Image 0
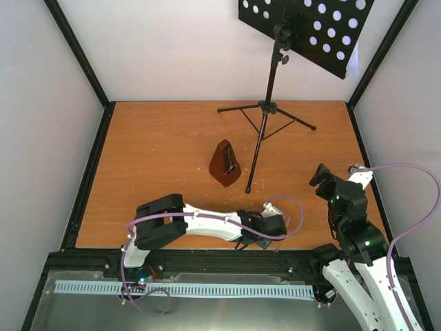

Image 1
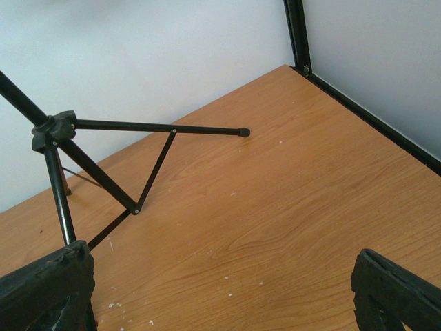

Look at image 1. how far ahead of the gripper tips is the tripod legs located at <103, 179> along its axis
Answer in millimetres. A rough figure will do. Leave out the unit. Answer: 279
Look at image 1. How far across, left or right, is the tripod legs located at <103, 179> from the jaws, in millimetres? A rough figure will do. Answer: left: 183
